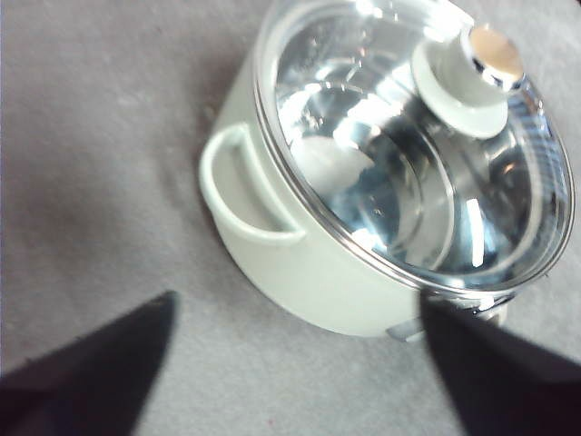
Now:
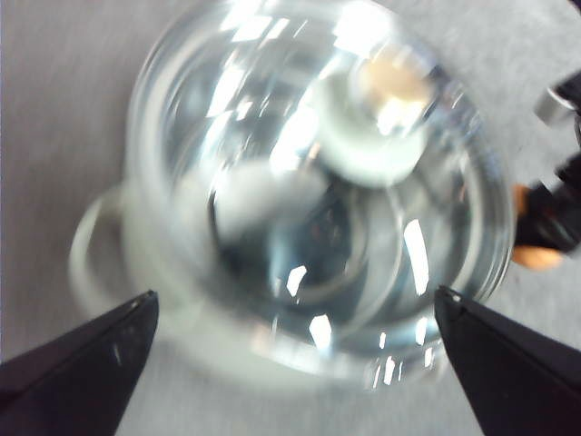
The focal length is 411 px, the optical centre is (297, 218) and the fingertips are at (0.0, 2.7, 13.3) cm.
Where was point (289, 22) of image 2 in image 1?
[390, 7]
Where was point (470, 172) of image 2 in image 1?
[529, 156]
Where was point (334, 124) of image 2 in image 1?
[431, 84]
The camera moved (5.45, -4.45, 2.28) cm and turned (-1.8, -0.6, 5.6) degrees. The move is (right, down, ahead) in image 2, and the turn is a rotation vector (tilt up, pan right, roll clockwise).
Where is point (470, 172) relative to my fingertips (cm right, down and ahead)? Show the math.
Match in image 1: (529, 156)
Lens distortion: small
Corrected for the turn = (529, 156) rotated by (1.8, 0.6, -5.6) degrees = (528, 119)
Parallax in x = 528 - 470 = 58 px
Pixels from centre = 528 - 297 = 231 px
Depth = (focal length * move right - pixels from centre * move ahead) / parallax = (411 * 5.45 - 231 * 2.28) / 58 = (2239.95 - 526.68) / 58 = 1713.27 / 58 = 29.5 cm
Right of the camera = (x - centre x) * depth / focal length = (470 - 297) * 29.5 / 411 = 12.4 cm
Down from the camera = (y - centre y) * depth / focal length = (172 - 218) * 29.5 / 411 = -3.3 cm
Offset = (right, down, depth) - fingertips = (12.4, -3.3, 29.5) - (0.0, 2.7, 13.3) = (12.4, -6.0, 16.2) cm
Between the fingers? no
